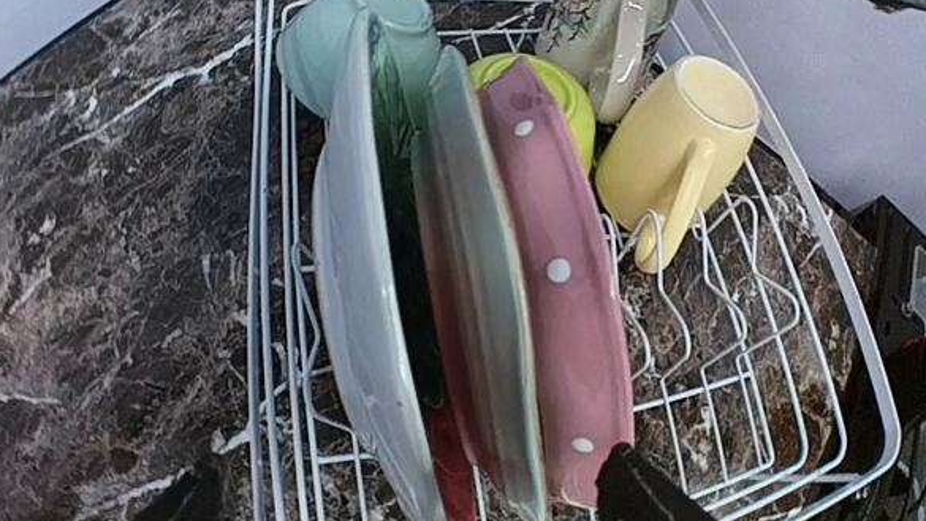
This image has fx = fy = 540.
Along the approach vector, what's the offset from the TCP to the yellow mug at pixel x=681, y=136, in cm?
18.7 centimetres
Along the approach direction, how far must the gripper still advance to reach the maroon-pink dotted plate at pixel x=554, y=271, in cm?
5.7 centimetres
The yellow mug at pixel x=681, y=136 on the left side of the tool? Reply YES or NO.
NO
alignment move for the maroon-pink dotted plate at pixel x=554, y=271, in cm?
right 3.7 centimetres and up 1.1 centimetres
